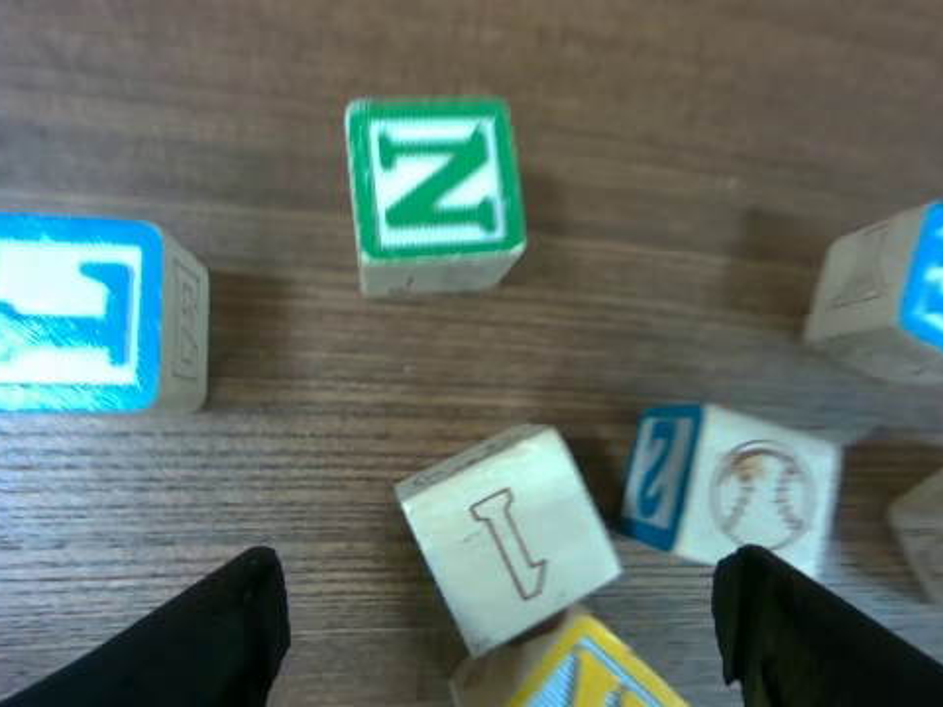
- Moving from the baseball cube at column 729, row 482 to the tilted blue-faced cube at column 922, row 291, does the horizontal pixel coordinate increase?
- yes
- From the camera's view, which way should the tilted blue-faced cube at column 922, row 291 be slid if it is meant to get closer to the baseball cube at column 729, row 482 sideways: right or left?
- left
